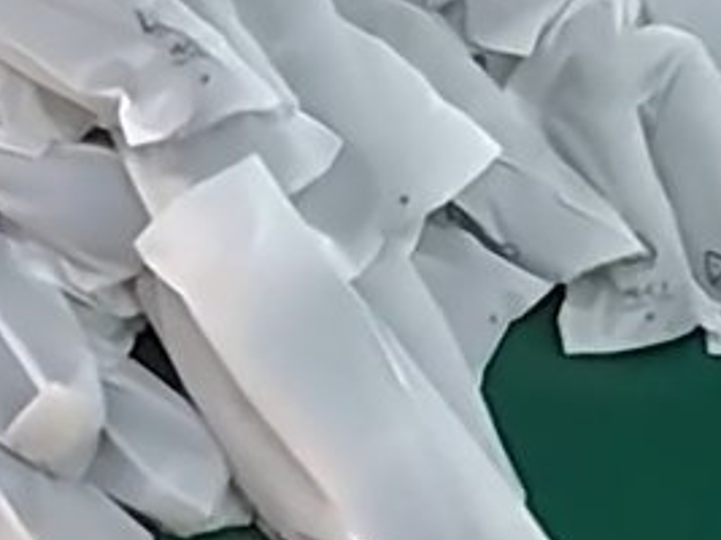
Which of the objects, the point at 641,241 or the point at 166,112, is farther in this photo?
the point at 641,241

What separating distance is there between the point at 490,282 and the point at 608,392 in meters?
0.065

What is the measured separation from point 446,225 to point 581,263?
4.5 centimetres

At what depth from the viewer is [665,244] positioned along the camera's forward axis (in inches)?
18.55

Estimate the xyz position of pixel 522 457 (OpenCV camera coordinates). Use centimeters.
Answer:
(5.6, 6.4, 51.7)

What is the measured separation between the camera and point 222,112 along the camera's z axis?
1.445 feet

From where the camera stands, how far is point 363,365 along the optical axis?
42.9 centimetres

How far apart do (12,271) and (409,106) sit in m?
0.133

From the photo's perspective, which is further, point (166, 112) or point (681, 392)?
point (681, 392)

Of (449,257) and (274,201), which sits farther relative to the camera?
(449,257)

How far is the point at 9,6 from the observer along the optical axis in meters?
0.433

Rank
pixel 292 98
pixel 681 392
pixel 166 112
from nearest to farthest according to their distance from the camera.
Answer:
1. pixel 166 112
2. pixel 292 98
3. pixel 681 392

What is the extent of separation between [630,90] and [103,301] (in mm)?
186

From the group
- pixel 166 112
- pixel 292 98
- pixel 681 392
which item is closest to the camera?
pixel 166 112

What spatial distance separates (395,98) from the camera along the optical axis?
1.514 feet

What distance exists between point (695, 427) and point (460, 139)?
13.3 cm

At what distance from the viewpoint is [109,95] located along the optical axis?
1.367 ft

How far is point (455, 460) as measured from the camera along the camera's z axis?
16.91 inches

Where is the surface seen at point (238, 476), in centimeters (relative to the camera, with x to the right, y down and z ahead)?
(-3.6, 6.1, 44.4)

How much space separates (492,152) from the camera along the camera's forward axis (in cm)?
46.4

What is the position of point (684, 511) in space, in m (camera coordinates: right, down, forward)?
(0.111, 0.083, 0.517)

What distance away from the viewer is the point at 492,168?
46.6 cm

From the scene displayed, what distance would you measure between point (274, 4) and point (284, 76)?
0.023m
